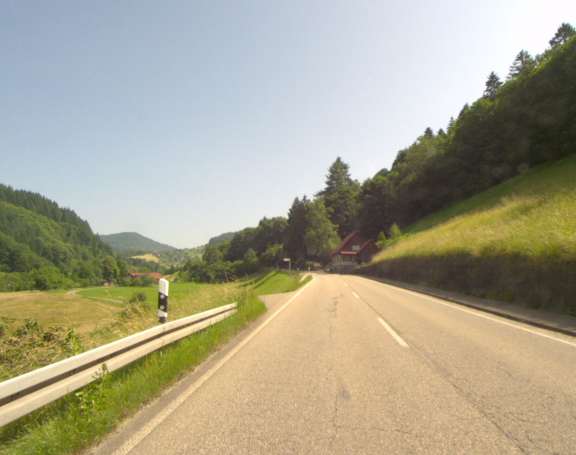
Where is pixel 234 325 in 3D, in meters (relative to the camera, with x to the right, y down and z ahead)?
(-1.17, 2.25, 8.89)

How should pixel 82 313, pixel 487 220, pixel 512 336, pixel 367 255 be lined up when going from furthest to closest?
pixel 82 313
pixel 367 255
pixel 487 220
pixel 512 336

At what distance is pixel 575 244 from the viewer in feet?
34.5

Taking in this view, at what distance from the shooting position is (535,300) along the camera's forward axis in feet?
38.0

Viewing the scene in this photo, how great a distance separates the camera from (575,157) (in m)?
65.2

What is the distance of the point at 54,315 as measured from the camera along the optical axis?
242 ft

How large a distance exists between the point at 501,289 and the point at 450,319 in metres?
4.69

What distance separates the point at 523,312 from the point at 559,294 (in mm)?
1271

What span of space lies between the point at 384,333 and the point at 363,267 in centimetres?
5666

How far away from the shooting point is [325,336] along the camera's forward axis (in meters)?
8.92

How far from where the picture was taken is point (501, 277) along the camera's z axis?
48.2ft

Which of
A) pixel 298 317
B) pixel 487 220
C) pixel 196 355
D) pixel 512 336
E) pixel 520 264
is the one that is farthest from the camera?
pixel 487 220

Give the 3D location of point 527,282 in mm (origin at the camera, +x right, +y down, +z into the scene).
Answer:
(8403, 1915, 12621)

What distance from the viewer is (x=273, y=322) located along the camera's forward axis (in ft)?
37.3

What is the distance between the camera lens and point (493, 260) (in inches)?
618

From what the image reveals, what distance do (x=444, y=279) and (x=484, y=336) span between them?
14.6 meters

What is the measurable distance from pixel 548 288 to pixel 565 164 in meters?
68.3

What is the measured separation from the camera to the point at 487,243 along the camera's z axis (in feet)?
54.1

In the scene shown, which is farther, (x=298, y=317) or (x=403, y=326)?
(x=298, y=317)

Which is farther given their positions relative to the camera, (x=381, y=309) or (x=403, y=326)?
(x=381, y=309)

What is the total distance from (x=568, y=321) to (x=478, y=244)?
9310 mm

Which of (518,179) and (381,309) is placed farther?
(518,179)

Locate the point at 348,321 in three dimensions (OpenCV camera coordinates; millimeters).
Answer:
(1865, 2792, 11252)
